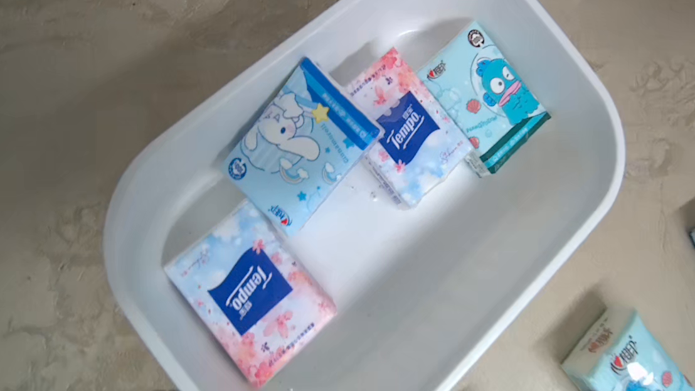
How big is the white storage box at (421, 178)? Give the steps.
Physical size ≈ 24.4 cm
Edge pixels: (172, 378), (578, 53)
Size in pixels = √((578 - 172)² + (378 - 53)²) = 520 px
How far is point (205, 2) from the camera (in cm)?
25.9
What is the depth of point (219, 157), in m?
0.239
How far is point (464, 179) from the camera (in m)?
0.270
